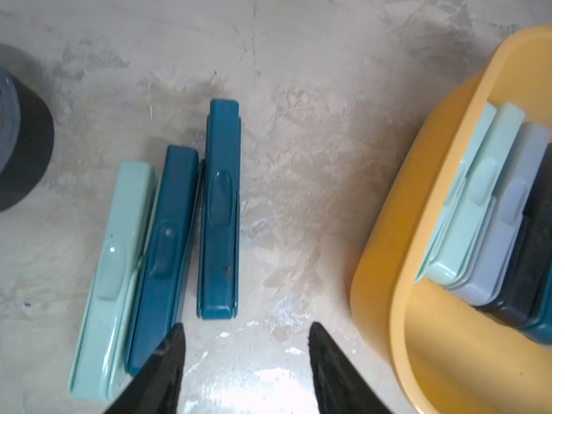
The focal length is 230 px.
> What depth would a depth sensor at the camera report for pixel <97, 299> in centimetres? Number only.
12.8
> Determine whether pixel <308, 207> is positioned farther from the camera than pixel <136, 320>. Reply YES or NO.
YES.
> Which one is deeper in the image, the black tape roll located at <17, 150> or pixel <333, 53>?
pixel <333, 53>
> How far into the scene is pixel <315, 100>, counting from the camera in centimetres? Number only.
20.9
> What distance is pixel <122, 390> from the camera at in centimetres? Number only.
15.2
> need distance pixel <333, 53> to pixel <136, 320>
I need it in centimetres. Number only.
25.4
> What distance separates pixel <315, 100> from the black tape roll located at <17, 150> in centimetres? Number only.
22.1
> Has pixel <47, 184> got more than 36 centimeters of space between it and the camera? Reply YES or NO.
NO.
